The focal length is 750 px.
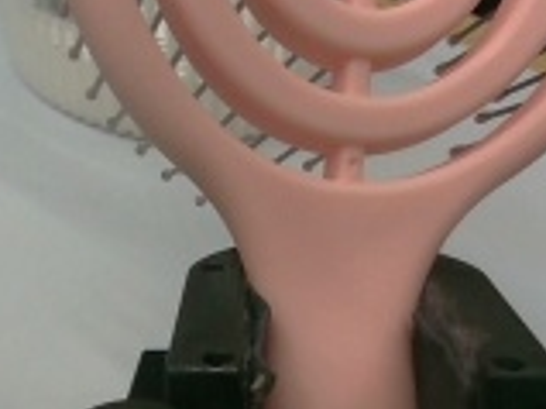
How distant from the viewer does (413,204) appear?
3.31 inches

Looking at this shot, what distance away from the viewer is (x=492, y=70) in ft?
0.27

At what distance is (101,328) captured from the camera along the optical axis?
224mm

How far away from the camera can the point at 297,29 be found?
82 mm

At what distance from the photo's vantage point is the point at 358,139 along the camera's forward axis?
0.266 feet

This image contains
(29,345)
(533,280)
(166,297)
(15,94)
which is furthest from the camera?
(15,94)

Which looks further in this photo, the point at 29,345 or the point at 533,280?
the point at 533,280

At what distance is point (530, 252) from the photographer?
0.905ft

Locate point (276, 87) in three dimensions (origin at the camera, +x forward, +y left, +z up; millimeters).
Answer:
(81, 0, 12)

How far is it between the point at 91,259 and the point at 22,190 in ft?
0.16

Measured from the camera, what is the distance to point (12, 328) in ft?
0.72

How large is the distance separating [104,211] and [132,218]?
1.1 centimetres

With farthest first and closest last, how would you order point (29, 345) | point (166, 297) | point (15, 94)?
point (15, 94), point (166, 297), point (29, 345)

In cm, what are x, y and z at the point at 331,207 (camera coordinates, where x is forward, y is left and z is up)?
(8.1, -0.6, -0.1)

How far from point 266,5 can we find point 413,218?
28 millimetres

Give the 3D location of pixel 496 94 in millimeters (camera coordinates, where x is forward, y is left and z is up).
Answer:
(84, -24, 12)

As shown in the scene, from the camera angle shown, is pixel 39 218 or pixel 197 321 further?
pixel 39 218

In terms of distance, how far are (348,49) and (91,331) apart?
163 mm

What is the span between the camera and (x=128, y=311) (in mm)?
231

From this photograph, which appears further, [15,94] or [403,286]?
[15,94]

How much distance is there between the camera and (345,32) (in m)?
0.08
